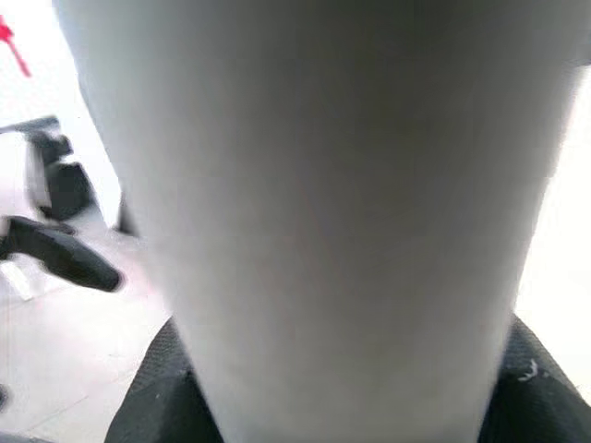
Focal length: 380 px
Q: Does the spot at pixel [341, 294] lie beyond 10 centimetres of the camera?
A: no
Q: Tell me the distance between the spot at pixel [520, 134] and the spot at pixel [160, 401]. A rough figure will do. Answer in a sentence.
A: A straight line from the spot at pixel [520, 134] to the spot at pixel [160, 401] would be 6 centimetres long.
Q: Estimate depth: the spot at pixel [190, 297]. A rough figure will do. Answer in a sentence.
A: From the lens, the spot at pixel [190, 297] is about 6 centimetres away.
